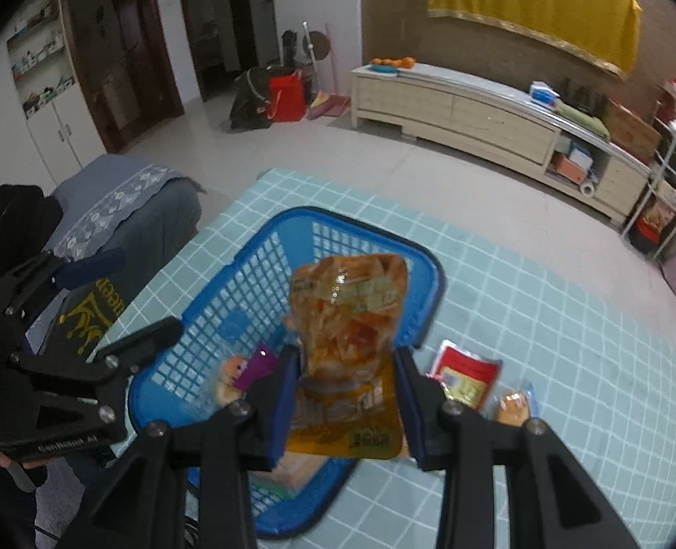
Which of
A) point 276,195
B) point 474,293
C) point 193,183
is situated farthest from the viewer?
point 193,183

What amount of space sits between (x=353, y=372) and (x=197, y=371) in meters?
0.181

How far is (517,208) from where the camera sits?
1043 mm

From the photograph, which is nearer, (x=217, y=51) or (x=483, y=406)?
(x=483, y=406)

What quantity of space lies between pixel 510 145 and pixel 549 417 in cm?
128.8

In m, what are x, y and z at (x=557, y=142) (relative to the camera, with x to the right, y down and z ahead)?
(1.006, -0.615, 0.948)

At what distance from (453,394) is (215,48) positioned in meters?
3.801

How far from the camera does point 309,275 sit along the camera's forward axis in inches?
5.01

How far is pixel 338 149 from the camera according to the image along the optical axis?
52.42 inches

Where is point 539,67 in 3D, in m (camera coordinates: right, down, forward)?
(1.005, -1.056, 0.903)

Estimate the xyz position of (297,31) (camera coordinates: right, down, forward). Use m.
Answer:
(-0.269, -1.529, 1.327)

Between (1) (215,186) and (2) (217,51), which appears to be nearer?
(1) (215,186)

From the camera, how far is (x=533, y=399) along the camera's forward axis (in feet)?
0.777

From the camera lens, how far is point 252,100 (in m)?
1.413

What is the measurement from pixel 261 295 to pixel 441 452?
9.67 inches

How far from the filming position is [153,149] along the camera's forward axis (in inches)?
63.15

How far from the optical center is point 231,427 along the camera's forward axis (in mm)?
68

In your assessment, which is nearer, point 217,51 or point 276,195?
point 276,195

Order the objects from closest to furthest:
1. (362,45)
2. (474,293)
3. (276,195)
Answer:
(474,293), (276,195), (362,45)

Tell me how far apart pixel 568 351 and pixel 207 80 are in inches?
141.53

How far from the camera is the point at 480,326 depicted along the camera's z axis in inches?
12.44

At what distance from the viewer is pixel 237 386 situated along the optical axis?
228mm

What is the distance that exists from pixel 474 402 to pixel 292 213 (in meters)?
0.265
